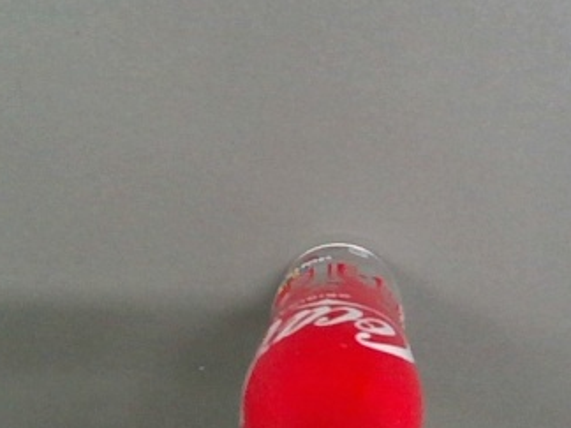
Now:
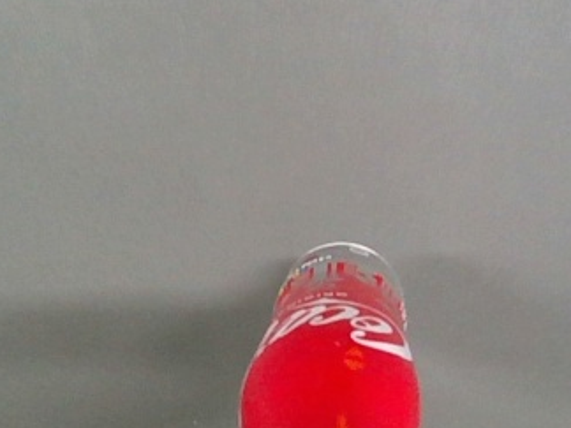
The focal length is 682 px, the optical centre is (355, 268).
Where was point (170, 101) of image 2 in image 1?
out of view
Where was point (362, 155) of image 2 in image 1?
[445, 16]
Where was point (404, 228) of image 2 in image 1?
[490, 119]
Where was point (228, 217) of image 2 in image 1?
[262, 86]
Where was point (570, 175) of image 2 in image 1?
out of view
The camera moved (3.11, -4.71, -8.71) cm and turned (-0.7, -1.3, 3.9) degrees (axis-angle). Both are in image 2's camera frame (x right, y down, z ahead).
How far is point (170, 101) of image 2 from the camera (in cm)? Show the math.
Match in image 1: out of view, so can't triangulate
Depth by eye: about 34.3 cm
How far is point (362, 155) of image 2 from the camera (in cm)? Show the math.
Match in image 1: (445, 16)
Lens distortion: small
With the camera's turn undone = (445, 16) rotated by (0.7, 1.3, -3.9) degrees = (443, 0)
Disparity in y = 0 - 155 = -155 px
Pixels from centre = 0 - 268 = -268 px
Depth = (focal length * move down - pixels from centre * move ahead) / disparity = (682 * (-4.71) - (-268) * (-8.71)) / (-155) = (-3212.22 - 2334.28) / (-155) = -5546.5 / (-155) = 35.8 cm
